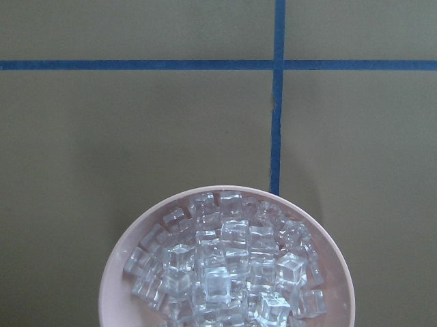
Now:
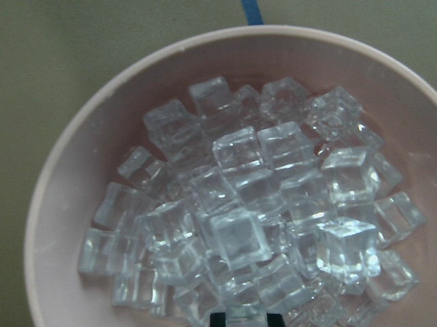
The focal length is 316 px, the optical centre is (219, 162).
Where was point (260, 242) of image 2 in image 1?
[227, 291]
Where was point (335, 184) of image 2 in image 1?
[281, 273]
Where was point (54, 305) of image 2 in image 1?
[110, 285]
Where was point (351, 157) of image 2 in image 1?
[295, 263]
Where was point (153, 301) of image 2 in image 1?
[154, 299]
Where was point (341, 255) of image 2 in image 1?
[267, 314]
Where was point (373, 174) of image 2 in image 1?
[303, 275]
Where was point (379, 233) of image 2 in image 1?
[298, 308]
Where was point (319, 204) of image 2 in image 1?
[268, 280]
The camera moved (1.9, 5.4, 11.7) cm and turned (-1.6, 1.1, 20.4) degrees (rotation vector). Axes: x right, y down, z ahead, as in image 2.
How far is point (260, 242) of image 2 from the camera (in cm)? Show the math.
Match in image 1: (227, 291)
Lens distortion: small
Without the rotation = (227, 291) rotated by (1.6, -1.1, -20.4) degrees = (263, 271)
Shift in y = 271 - 242 = 29 px
Pixels from centre = 271 - 162 = 109 px
Depth = (focal length * move down - pixels from centre * move ahead) / shift = (316 * 5.4 - 109 * 11.7) / 29 = (1706.4 - 1275.3) / 29 = 431.1 / 29 = 14.9 cm
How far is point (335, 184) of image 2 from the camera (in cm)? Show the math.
Match in image 1: (281, 273)
Lens distortion: small
Without the rotation = (281, 273) rotated by (1.6, -1.1, -20.4) degrees = (307, 236)
Shift in y = 236 - 184 = 52 px
Pixels from centre = 236 - 162 = 74 px
Depth = (focal length * move down - pixels from centre * move ahead) / shift = (316 * 5.4 - 74 * 11.7) / 52 = (1706.4 - 865.8) / 52 = 840.6 / 52 = 16.2 cm
